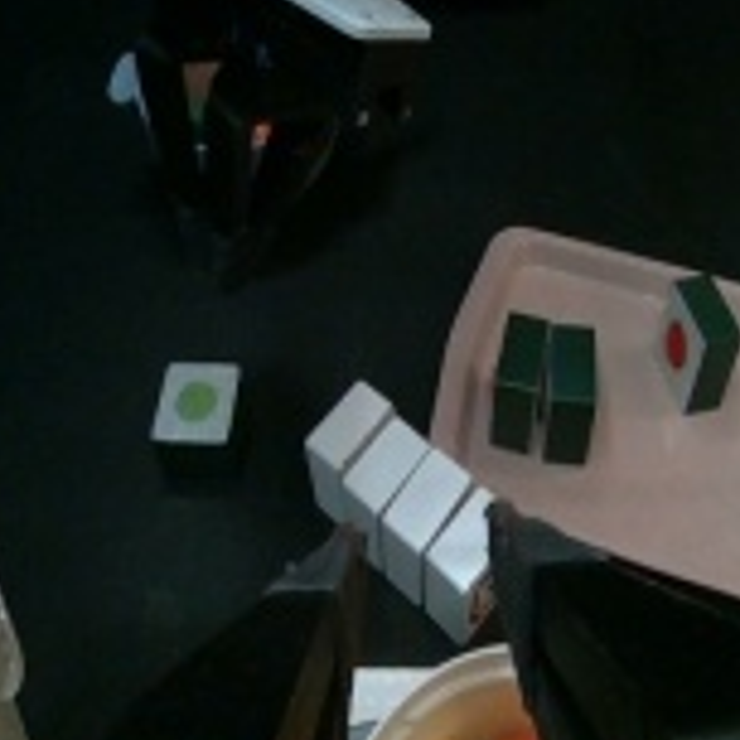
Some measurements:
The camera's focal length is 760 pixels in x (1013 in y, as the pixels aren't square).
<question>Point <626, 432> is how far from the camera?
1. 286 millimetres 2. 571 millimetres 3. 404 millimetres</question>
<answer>3.</answer>
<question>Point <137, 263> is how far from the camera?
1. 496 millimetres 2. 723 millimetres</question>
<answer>1.</answer>
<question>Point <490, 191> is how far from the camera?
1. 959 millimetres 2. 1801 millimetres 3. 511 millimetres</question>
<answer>3.</answer>
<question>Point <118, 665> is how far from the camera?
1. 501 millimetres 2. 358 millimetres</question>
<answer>2.</answer>
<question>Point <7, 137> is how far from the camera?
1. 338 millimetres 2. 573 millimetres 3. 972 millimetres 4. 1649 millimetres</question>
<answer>2.</answer>
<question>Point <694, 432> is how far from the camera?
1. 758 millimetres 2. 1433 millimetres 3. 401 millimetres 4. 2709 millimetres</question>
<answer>3.</answer>
